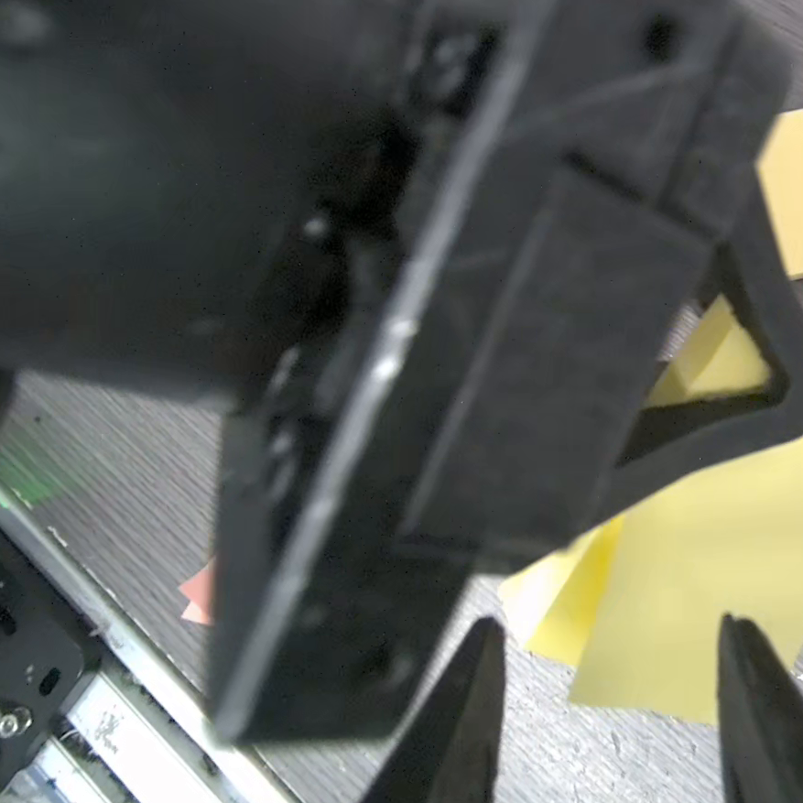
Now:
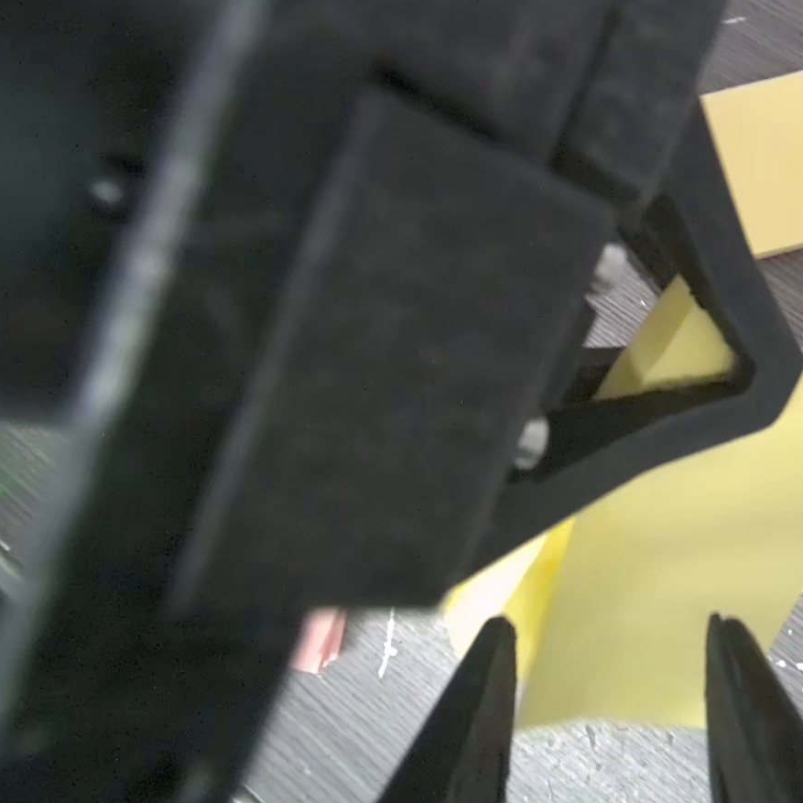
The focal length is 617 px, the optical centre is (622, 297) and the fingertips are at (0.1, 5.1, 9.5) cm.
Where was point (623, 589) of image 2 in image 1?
[666, 585]
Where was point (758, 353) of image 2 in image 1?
[792, 369]
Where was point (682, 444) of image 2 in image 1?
[723, 449]
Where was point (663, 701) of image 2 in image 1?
[694, 696]
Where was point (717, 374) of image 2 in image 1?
[754, 387]
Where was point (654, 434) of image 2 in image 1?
[698, 439]
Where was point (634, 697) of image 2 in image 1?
[669, 690]
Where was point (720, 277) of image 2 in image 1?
[760, 299]
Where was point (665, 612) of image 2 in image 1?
[701, 610]
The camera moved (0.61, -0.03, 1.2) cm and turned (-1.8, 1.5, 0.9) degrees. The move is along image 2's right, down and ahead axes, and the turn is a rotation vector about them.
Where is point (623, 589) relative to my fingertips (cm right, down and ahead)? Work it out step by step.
In image 1: (666, 585)
Lens distortion: small
With the camera's turn undone = (666, 585) rotated by (1.8, -1.5, -0.9) degrees = (654, 561)
Parallax in x = 654 - 623 = 31 px
Pixels from centre = 654 - 622 = 32 px
Depth = (focal length * move right - pixels from centre * move ahead) / parallax = (617 * 0.61 - 32 * 1.2) / 31 = (376.37 - 38.4) / 31 = 337.97 / 31 = 10.9 cm
Right of the camera ~ 0.0 cm
Down from the camera ~ 4.8 cm
From the fingertips = (right, down, depth) - fingertips = (0.0, 4.8, 10.9) - (0.1, 5.1, 9.5) = (-0.1, -0.3, 1.4) cm
If I closed now, would that point be between the fingertips? maybe
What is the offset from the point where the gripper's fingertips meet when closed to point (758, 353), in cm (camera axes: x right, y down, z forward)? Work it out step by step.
In image 1: (792, 369)
Lens distortion: small
With the camera's turn undone = (792, 369) rotated by (1.8, -1.5, -0.9) degrees = (775, 346)
Parallax in x = 775 - 758 = 17 px
Pixels from centre = 775 - 622 = 153 px
Depth = (focal length * move right - pixels from centre * move ahead) / parallax = (617 * 0.61 - 153 * 1.2) / 17 = (376.37 - 183.6) / 17 = 192.77 / 17 = 11.3 cm
Right of the camera = (x - centre x) * depth / focal length = (758 - 622) * 11.3 / 617 = 2.5 cm
Down from the camera = (y - centre y) * depth / focal length = (353 - 297) * 11.3 / 617 = 1.0 cm
From the fingertips = (right, down, depth) - fingertips = (2.5, 1.0, 11.3) - (0.1, 5.1, 9.5) = (2.4, -4.1, 1.8) cm
If I closed now, would that point be between the fingertips? no
